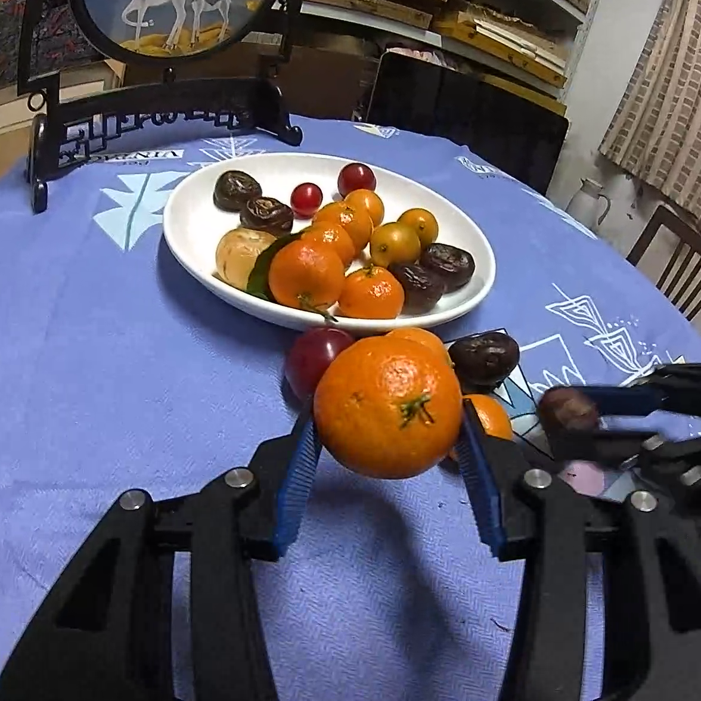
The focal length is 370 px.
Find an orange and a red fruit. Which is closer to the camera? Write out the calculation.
Orange: pixel (387, 403), depth ≈ 9.4 cm
Red fruit: pixel (318, 347), depth ≈ 16.4 cm
Comparison: 9.4 < 16.4
Closer to the camera: orange
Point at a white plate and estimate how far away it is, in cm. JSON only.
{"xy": [195, 226], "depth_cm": 23.7}
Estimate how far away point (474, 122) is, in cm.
131.0
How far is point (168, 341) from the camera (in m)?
0.178
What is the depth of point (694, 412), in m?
0.151
